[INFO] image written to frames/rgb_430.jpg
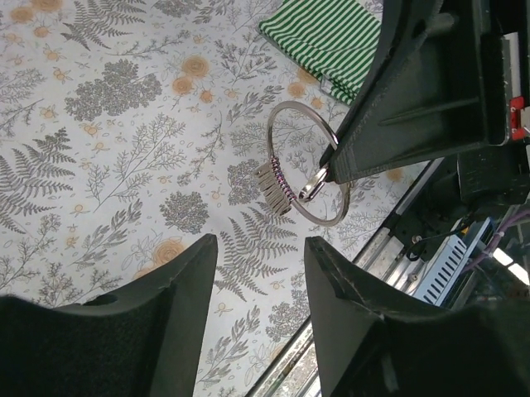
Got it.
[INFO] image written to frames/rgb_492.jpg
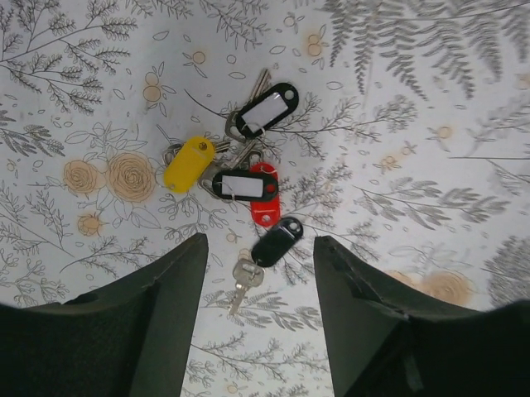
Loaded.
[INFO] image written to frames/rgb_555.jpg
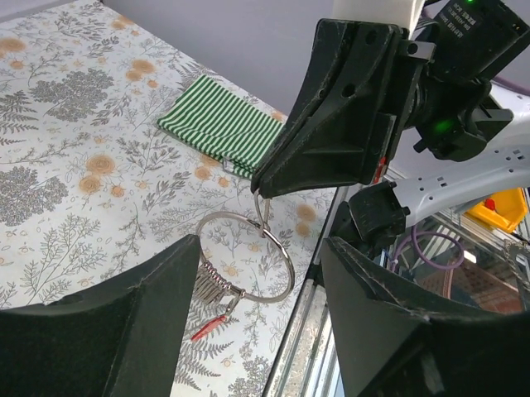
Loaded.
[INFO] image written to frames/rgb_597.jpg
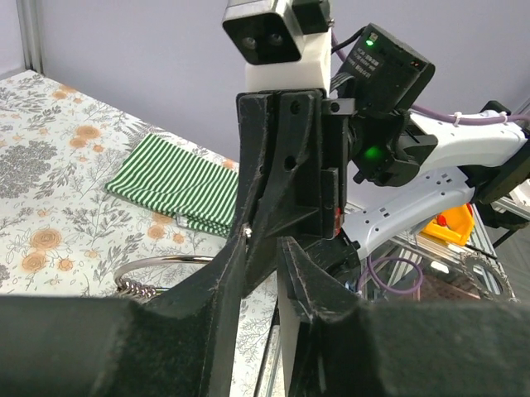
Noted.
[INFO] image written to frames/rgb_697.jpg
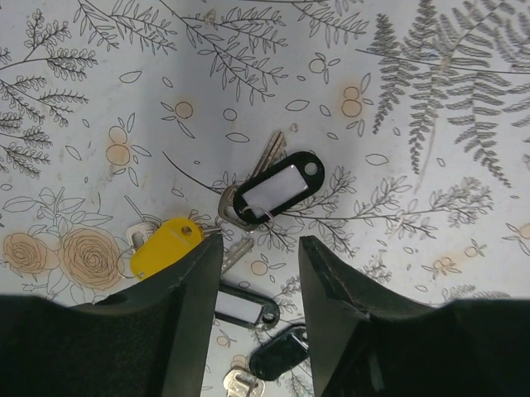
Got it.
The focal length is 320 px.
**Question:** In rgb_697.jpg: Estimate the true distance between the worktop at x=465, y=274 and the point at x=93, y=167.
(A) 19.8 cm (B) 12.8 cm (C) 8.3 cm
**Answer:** (A)

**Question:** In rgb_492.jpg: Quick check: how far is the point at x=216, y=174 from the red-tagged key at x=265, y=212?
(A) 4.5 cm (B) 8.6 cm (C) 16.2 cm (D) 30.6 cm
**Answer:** (A)

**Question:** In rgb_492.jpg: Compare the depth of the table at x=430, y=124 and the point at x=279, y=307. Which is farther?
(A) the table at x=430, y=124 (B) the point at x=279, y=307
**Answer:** (B)

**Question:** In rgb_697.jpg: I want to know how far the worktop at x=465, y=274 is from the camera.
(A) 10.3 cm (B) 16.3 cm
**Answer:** (B)

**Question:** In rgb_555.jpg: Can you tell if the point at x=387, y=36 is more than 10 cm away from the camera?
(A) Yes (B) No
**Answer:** (A)

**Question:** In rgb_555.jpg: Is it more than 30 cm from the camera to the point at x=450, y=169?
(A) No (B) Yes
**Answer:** (B)

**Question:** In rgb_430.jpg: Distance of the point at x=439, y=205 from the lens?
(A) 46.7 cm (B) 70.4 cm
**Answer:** (A)

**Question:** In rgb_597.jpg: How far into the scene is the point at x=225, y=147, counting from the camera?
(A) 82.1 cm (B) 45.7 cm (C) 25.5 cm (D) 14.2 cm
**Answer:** (A)

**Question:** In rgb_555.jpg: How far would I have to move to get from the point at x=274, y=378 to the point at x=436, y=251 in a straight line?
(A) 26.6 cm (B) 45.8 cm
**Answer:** (B)

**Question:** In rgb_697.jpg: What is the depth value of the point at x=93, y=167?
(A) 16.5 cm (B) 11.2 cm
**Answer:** (A)

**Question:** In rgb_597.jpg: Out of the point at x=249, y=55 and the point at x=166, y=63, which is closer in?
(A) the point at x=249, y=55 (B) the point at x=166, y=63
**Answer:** (A)

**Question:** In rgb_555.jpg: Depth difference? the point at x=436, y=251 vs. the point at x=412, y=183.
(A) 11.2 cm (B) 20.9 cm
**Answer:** (B)

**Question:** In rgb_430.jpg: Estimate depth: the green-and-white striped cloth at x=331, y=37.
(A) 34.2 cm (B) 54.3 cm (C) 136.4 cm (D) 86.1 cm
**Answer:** (B)

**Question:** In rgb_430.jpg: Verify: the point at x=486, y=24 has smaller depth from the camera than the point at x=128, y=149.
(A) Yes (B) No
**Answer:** (A)

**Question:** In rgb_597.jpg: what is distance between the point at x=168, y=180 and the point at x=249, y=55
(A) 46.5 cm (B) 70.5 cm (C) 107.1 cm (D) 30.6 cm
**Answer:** (A)

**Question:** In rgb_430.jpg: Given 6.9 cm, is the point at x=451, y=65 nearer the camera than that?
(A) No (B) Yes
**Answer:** (A)

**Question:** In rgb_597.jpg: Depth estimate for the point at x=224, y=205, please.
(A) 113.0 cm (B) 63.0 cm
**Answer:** (B)

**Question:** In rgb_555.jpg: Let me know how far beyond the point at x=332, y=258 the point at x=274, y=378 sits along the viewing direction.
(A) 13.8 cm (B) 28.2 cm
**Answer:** (B)

